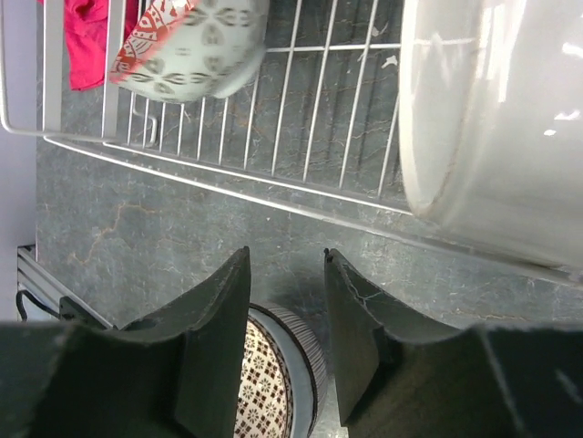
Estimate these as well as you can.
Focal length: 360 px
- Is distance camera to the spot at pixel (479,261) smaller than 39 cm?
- Yep
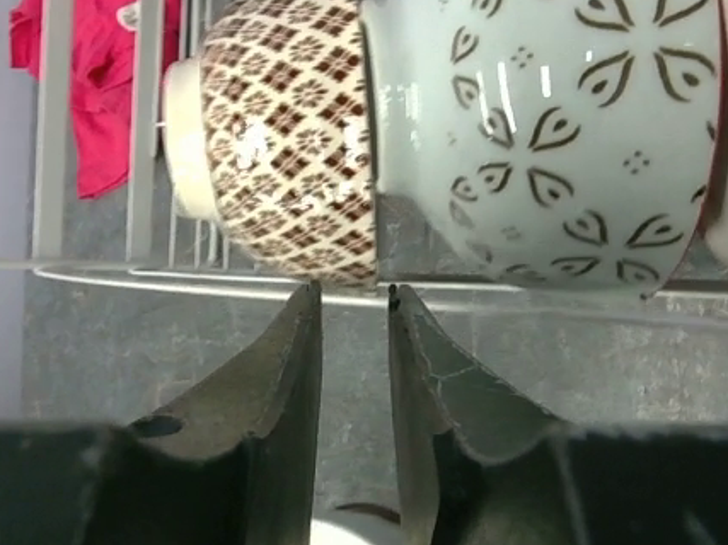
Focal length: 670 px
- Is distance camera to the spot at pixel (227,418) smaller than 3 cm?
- Nope
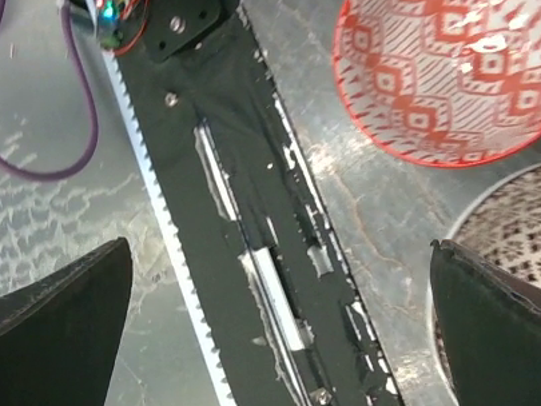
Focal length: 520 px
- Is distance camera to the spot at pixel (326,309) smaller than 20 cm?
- Nope
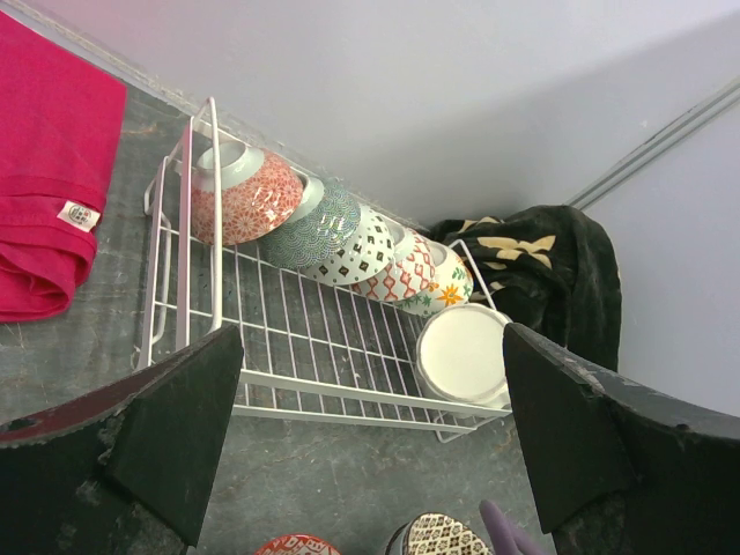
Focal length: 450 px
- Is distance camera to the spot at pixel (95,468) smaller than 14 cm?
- Yep
